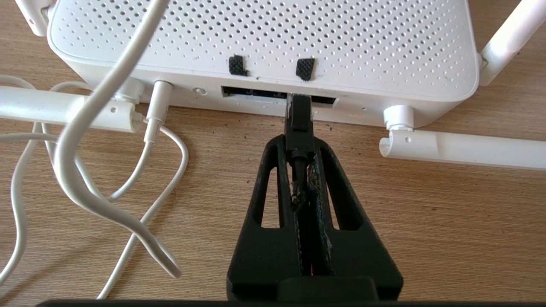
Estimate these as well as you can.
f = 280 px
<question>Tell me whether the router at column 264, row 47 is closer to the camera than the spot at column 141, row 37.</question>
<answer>no</answer>
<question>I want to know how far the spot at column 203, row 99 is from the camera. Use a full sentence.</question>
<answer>In this image, the depth of the spot at column 203, row 99 is roughly 15 cm.</answer>
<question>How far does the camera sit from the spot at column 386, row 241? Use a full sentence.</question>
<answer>Along the camera's viewing axis, the spot at column 386, row 241 is 14 cm out.</answer>
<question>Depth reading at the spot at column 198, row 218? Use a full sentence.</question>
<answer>The camera sees the spot at column 198, row 218 at a depth of 14 cm.</answer>
